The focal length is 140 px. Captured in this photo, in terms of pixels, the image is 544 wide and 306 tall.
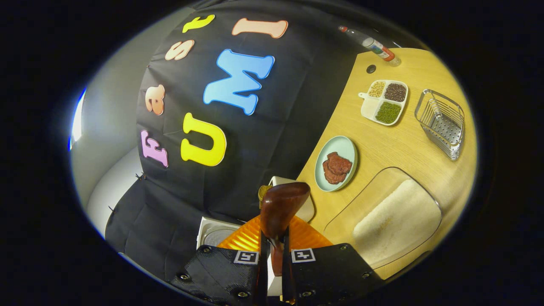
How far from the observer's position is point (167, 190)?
2.870 ft

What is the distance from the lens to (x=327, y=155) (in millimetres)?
481

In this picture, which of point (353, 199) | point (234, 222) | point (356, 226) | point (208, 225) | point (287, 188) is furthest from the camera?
point (234, 222)

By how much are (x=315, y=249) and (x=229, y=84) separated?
0.70m

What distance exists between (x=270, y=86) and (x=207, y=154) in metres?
0.54

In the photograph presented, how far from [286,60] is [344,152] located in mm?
513

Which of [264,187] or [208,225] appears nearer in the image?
[208,225]

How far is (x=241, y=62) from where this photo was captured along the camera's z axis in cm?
48.7

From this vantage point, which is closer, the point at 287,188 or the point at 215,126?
the point at 287,188

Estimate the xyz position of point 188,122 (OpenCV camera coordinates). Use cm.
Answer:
(-46.9, -21.0, 64.1)

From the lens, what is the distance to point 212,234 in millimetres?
381

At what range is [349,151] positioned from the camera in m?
0.38

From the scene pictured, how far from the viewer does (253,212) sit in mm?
945

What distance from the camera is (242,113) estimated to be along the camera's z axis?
621mm

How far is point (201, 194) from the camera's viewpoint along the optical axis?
869mm

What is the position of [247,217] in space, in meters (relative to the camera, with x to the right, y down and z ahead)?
(-0.200, 0.558, 0.973)

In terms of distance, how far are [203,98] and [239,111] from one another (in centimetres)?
21.5

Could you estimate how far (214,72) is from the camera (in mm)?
514

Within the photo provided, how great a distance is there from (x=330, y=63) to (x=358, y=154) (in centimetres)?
50.1

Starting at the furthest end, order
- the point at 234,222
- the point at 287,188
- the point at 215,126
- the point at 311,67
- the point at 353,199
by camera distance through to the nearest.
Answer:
1. the point at 234,222
2. the point at 215,126
3. the point at 311,67
4. the point at 353,199
5. the point at 287,188

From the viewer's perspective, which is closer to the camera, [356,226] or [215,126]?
[356,226]

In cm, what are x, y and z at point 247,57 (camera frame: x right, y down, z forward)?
(-11.5, -51.9, 47.2)

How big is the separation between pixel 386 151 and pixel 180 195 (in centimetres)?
127.2
